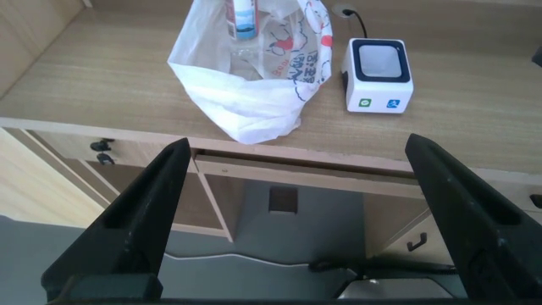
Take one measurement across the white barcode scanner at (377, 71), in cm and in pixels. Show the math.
Actual size ≈ 12.2 cm
Opposite edges: (376, 111), (379, 39)
Size in pixels = √((379 - 376)² + (111 - 39)²) = 72 px
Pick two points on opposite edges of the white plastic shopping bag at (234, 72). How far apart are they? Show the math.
Actual size ≈ 22.9 cm
Opposite edges: (174, 72), (330, 72)
Size in pixels = 330 - 174 = 156 px
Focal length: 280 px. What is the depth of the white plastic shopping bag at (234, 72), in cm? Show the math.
Depth = focal length · actual size / size in pixels = 280 · 22.9 / 156 = 41.1 cm
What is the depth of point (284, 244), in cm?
104.5
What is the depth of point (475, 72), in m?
0.52
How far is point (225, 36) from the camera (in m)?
0.50
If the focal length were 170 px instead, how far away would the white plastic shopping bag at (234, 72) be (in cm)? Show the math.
Depth = focal length · actual size / size in pixels = 170 · 22.9 / 156 = 25.0 cm
